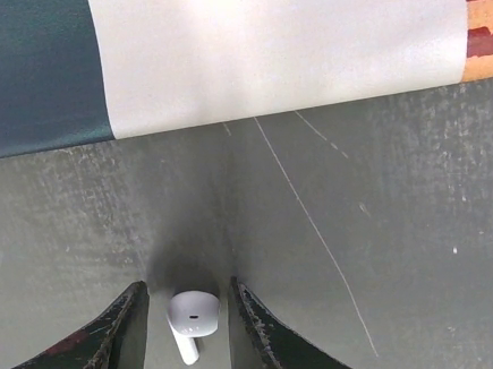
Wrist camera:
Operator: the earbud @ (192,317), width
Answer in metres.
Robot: 0.015 metres
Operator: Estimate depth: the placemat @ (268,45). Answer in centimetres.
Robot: I'd say 11.5 centimetres.
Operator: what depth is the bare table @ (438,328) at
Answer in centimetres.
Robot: About 14.6 centimetres.
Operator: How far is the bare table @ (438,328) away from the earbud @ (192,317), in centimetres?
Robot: I'd say 8.2 centimetres.
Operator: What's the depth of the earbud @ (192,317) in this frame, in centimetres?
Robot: Estimated at 14.5 centimetres.
